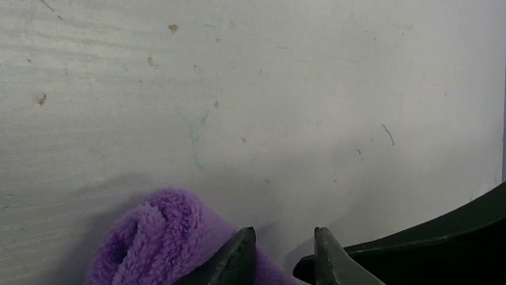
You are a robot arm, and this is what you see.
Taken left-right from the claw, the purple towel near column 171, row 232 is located 31 mm to the left.
